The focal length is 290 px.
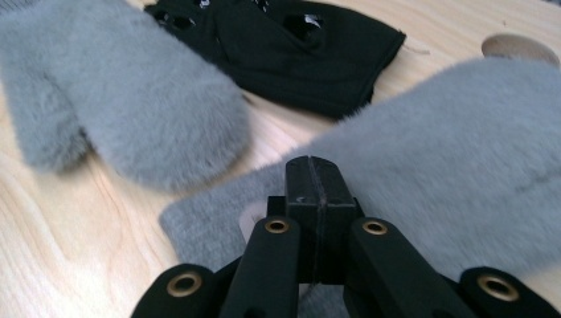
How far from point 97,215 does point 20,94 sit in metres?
0.083

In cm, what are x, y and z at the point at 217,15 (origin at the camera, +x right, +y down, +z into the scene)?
(-4.4, -10.1, 20.2)

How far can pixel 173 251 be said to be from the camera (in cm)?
13.5

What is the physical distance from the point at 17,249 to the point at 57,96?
0.266 ft

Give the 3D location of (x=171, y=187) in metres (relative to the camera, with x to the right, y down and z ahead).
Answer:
(-0.052, 0.014, 0.139)

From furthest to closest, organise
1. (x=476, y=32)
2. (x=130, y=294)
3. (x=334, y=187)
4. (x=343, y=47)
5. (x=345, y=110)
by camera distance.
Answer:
(x=476, y=32) → (x=343, y=47) → (x=345, y=110) → (x=130, y=294) → (x=334, y=187)

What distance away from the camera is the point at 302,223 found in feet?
0.252

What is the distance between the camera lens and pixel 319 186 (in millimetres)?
84

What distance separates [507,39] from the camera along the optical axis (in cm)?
21.1

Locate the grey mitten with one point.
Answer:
[463,145]

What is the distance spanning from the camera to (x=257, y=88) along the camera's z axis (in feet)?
0.588

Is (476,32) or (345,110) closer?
(345,110)

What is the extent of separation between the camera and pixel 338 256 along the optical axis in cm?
7.8

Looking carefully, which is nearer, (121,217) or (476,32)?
(121,217)

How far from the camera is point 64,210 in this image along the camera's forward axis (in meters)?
0.147

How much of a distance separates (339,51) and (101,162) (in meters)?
0.157

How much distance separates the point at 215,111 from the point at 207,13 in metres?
0.104

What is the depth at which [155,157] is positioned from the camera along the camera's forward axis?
5.24 inches
